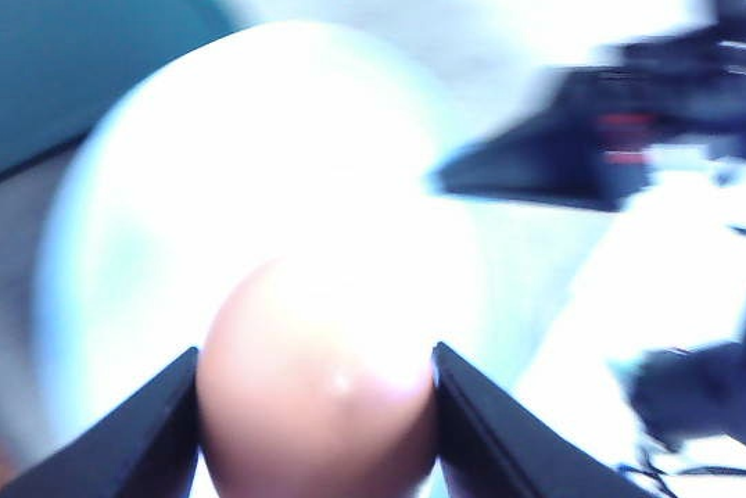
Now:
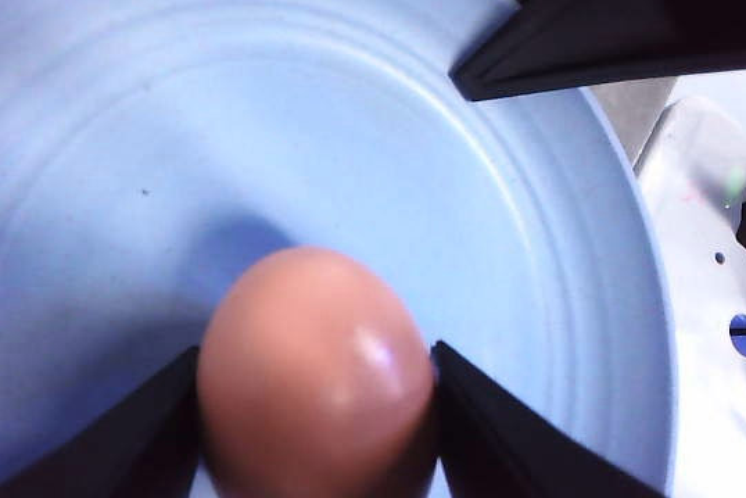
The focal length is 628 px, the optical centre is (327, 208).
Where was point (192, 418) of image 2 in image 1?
on the gripper
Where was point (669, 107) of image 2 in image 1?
[572, 293]
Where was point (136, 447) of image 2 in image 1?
on the gripper
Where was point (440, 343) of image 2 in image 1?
on the gripper
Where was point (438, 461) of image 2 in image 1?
on the gripper
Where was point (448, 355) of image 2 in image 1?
on the gripper
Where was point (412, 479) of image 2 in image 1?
on the gripper
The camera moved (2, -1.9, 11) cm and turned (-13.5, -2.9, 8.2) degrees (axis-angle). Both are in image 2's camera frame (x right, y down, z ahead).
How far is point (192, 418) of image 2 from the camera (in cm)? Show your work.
In image 1: it moves with the camera, so can't triangulate
Depth ≈ 10.9 cm
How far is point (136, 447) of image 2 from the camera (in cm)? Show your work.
In image 1: it moves with the camera, so can't triangulate
Depth ≈ 8.6 cm
